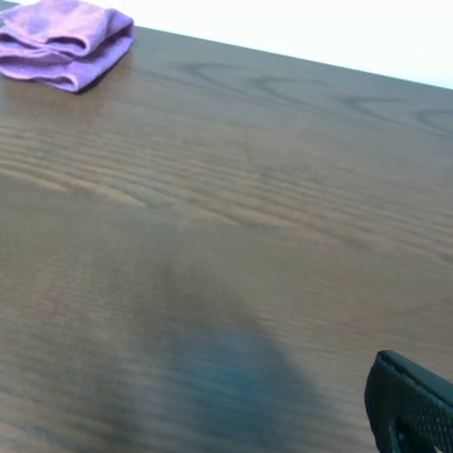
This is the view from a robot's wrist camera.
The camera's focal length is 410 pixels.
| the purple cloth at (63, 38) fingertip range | 39.5 centimetres |
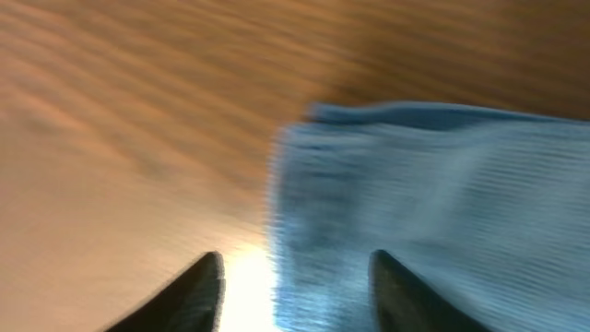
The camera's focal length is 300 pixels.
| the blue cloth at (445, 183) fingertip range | 8.3 centimetres |
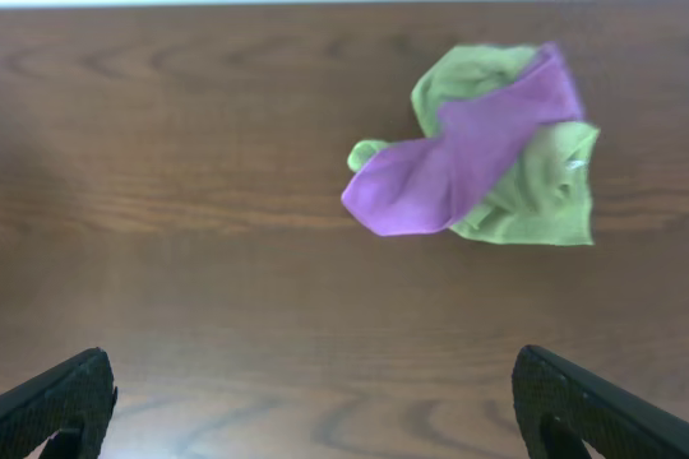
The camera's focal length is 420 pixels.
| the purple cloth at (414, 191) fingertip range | 36.7 centimetres |
